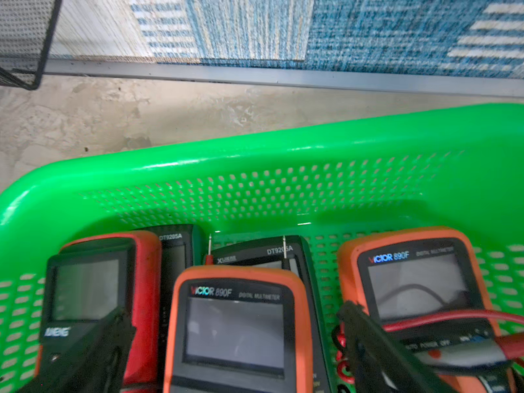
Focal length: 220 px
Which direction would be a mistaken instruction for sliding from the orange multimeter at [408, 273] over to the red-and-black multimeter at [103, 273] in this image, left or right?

Right.

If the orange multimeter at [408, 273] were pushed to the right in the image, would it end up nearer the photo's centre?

No.

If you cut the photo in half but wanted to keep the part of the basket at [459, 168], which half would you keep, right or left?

Right.

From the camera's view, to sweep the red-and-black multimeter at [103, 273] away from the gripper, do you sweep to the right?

No.

